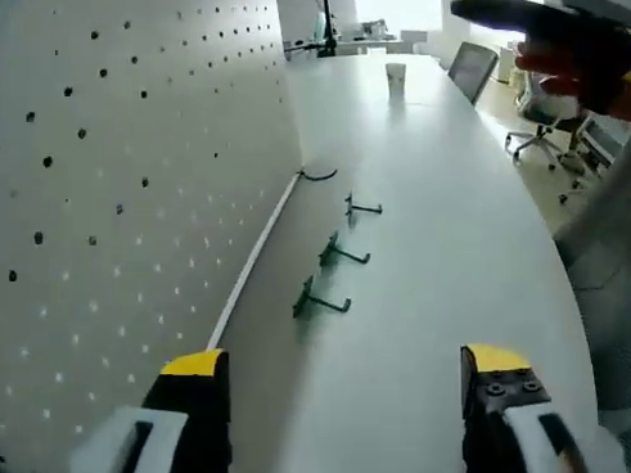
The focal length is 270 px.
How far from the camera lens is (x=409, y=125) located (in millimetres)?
509

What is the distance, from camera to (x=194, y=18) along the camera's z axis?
146mm

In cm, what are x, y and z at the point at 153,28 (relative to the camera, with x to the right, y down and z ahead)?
(-11.3, -13.4, 11.6)

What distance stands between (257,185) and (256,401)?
21.9 centimetres

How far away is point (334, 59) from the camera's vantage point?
1399 millimetres

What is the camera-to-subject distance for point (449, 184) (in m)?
0.34

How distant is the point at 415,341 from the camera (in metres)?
0.20

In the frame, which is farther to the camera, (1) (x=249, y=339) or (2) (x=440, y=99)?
(2) (x=440, y=99)

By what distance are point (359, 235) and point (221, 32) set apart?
25.5cm

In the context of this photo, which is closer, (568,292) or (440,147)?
(568,292)

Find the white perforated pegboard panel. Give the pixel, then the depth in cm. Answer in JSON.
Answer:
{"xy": [120, 167], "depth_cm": 12.7}

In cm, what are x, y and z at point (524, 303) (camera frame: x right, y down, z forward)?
(19.5, 6.7, 19.5)

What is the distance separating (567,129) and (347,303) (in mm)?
2307

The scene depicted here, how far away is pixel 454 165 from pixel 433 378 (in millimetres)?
328

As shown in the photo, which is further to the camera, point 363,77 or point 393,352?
point 363,77

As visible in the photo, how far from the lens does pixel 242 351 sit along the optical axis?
0.724 ft

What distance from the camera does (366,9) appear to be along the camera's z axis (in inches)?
143.75

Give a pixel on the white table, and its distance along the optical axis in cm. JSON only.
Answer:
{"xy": [441, 220], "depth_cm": 29.6}

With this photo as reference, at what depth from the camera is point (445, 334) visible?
199mm
